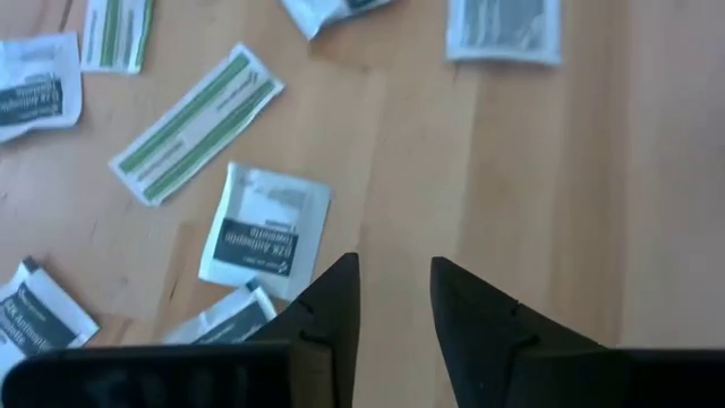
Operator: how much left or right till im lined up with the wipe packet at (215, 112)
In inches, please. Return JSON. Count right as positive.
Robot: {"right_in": -3.4}
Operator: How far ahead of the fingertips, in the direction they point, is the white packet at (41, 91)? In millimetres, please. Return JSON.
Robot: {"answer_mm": 98}
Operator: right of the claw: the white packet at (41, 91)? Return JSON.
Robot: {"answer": false}
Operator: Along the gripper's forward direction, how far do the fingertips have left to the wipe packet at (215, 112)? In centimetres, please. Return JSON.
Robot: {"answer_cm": 9.2}
